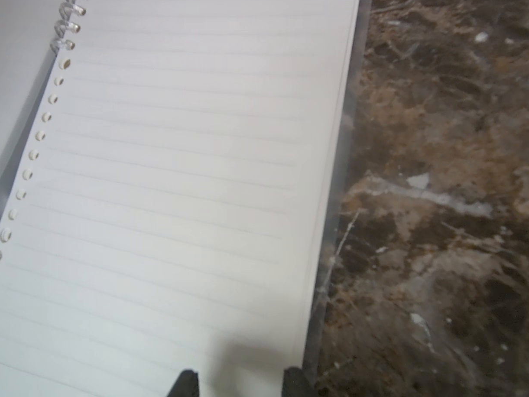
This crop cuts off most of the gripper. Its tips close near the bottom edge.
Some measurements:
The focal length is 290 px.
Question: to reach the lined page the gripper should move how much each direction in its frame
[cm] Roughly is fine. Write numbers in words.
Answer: Left by four centimetres, up by three centimetres, forward by five centimetres

